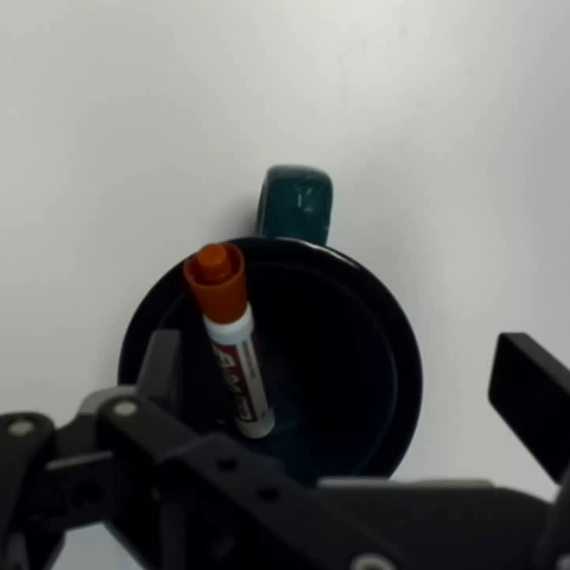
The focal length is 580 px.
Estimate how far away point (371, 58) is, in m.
0.282
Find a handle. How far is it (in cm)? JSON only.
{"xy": [296, 201], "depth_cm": 21.2}
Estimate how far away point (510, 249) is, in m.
0.284
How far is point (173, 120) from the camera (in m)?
0.285
